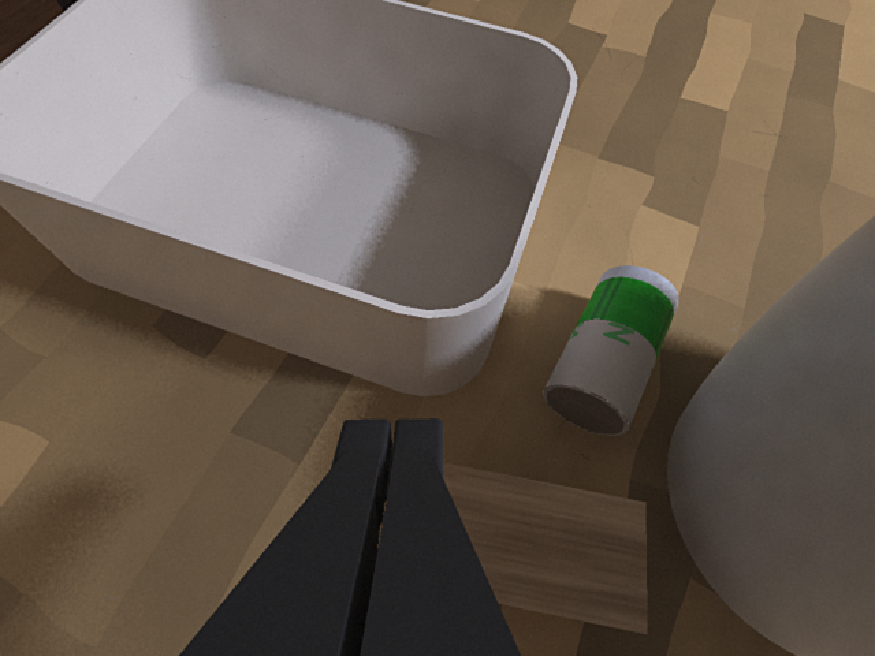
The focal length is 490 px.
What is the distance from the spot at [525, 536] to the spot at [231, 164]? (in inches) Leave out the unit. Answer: 8.7
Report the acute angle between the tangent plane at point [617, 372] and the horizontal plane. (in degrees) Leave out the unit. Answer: 9
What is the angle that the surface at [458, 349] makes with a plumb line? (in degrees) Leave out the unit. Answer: 0
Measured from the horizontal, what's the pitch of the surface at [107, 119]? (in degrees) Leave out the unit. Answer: 90
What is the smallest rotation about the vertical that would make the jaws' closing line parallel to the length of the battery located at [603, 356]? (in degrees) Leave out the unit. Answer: 60
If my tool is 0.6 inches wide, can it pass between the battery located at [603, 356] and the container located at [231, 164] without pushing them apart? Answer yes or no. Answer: Yes
